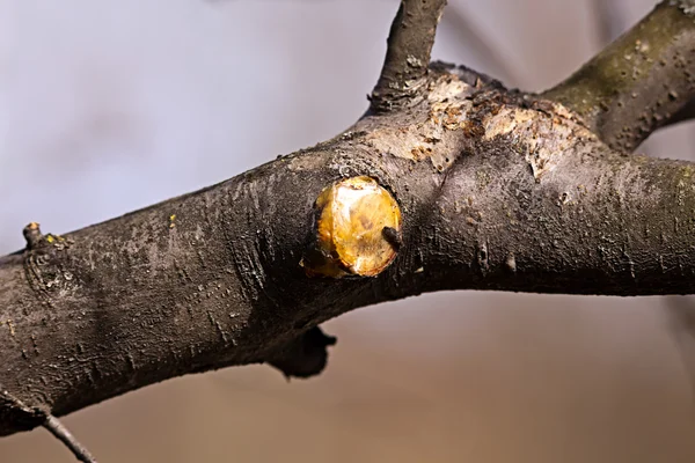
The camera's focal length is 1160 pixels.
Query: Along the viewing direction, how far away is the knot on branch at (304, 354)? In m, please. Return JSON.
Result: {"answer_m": 0.389}
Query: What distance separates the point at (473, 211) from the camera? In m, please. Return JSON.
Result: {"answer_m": 0.310}
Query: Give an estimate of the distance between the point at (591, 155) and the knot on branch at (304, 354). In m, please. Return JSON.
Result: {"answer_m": 0.125}
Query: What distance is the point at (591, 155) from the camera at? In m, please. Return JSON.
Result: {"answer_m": 0.316}
